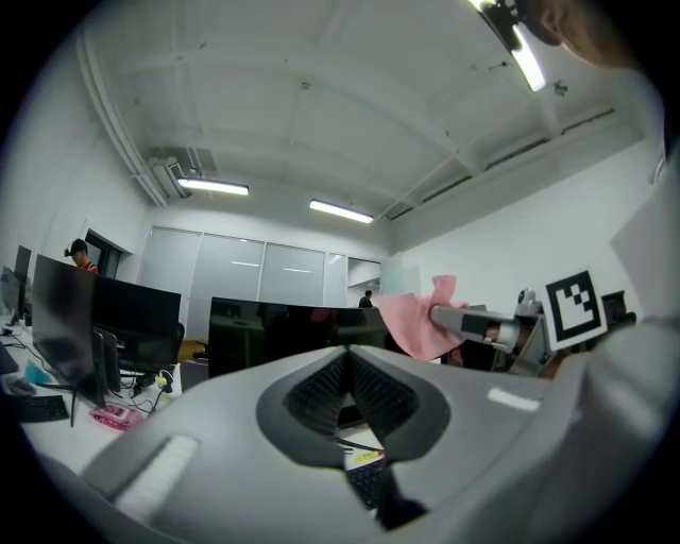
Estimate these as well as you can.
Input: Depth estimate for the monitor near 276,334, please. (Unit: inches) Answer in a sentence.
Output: The range from the camera to the monitor near 276,334 is 13.6 in.
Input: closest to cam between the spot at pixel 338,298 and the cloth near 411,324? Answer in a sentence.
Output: Between the spot at pixel 338,298 and the cloth near 411,324, the one more in the foreground is the cloth near 411,324.
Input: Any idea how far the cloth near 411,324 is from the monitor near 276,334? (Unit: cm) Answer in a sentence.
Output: Measured point to point, the cloth near 411,324 and the monitor near 276,334 are 29.6 cm apart.
